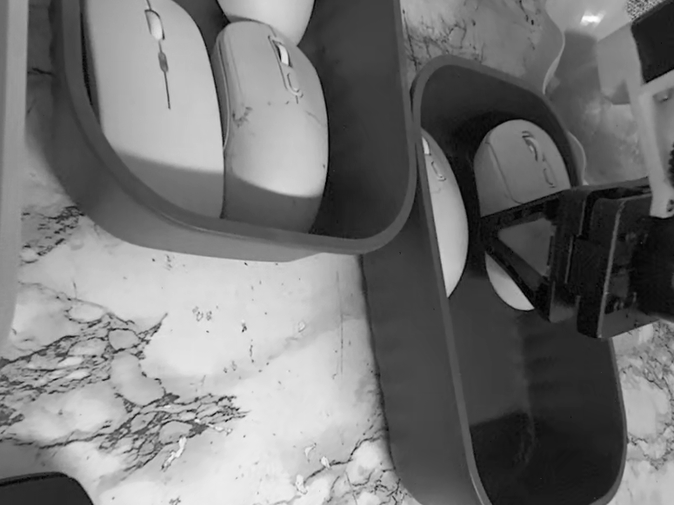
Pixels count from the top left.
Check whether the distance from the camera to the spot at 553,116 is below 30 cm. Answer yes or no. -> no
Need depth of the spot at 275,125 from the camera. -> 27.0 cm
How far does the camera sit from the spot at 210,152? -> 25.6 cm
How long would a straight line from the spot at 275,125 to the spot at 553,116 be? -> 20.8 cm
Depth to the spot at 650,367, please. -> 55.3 cm
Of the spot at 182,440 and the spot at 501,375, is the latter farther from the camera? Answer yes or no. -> yes
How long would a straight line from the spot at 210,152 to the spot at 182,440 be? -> 11.7 cm
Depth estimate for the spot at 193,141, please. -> 25.0 cm
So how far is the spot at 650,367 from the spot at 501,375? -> 23.7 cm
